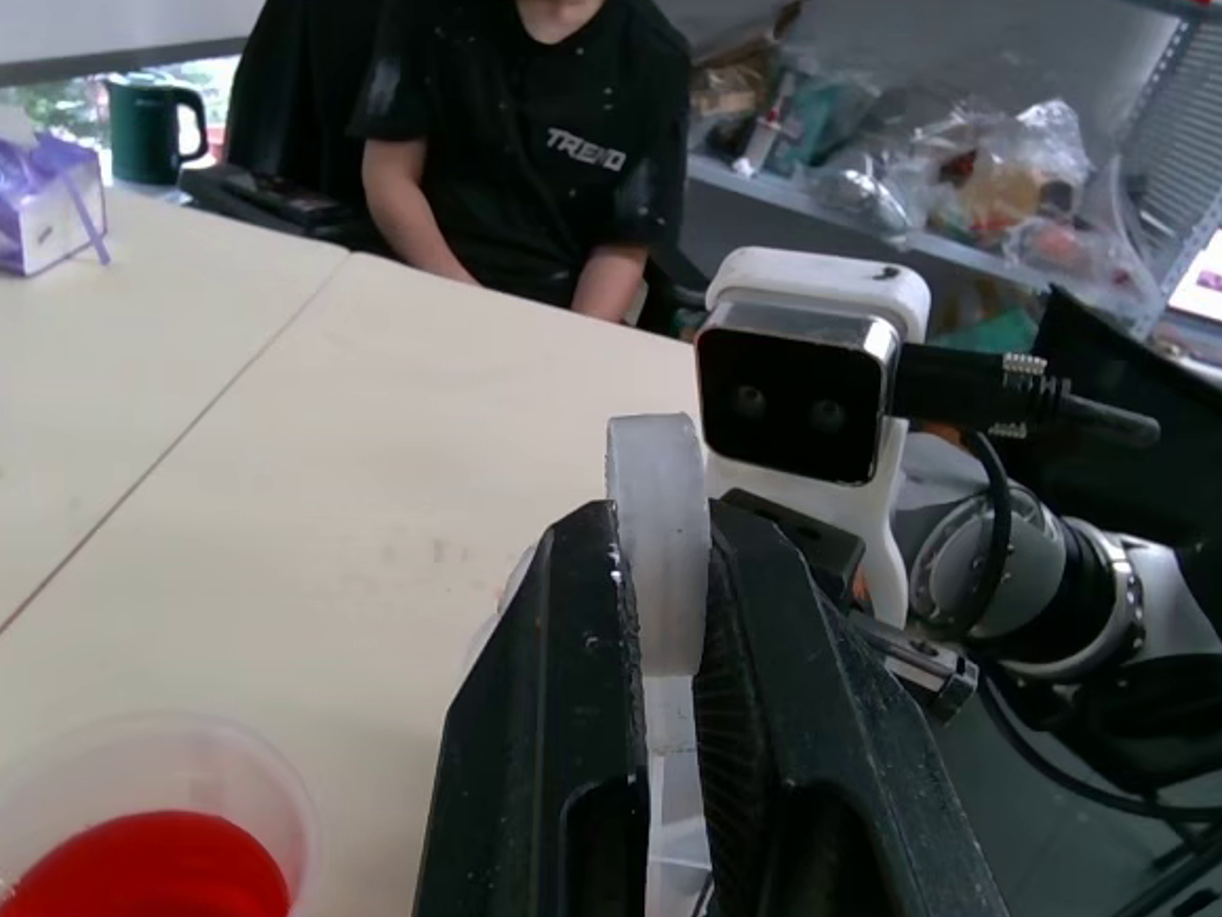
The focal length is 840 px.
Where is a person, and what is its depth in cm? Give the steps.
Pixel: (525, 125)
Edges: (366, 74), (686, 160)
Span in the image = √((686 − 366)² + (160 − 74)²) = 331 px
Physical span ≈ 41.0 cm
Depth = focal length × physical span / span in the image = 840 × 41.0 / 331 = 104.0 cm
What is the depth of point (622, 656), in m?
0.07
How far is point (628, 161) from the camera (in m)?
1.04
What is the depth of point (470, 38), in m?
0.99
